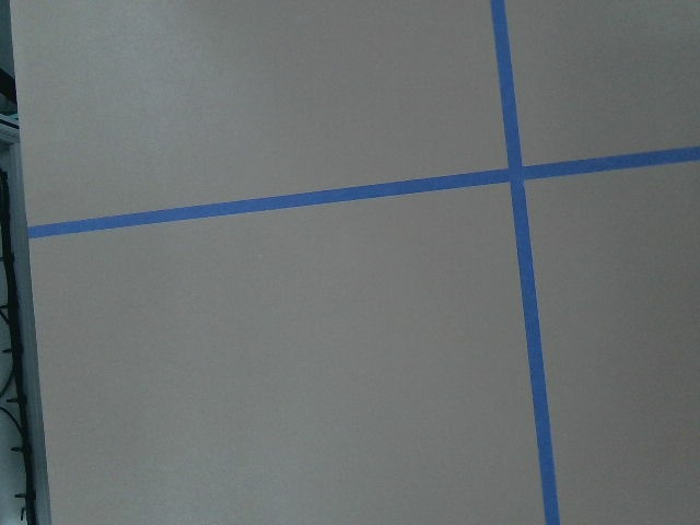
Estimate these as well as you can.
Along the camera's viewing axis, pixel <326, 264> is 0.385m out.
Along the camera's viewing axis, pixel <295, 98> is 0.388m out.
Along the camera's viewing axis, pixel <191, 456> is 0.399m out.
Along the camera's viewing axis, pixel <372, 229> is 0.380m out.
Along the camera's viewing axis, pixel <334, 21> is 0.384m out.
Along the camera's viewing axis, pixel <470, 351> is 0.371m out.
